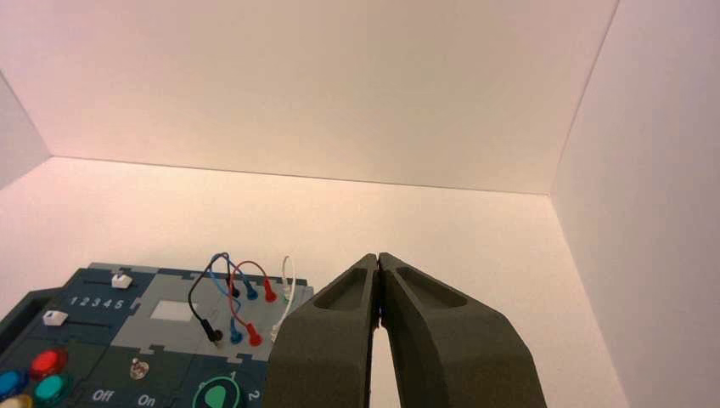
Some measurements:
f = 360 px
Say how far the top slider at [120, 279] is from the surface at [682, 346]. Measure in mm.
around 633 mm

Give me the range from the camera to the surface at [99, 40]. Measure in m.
around 0.652 m

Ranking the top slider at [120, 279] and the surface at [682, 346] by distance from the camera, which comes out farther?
the top slider at [120, 279]

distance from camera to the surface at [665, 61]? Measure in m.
around 0.414 m

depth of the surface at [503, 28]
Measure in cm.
around 54.6 cm

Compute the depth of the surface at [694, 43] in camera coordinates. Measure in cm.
around 37.5 cm

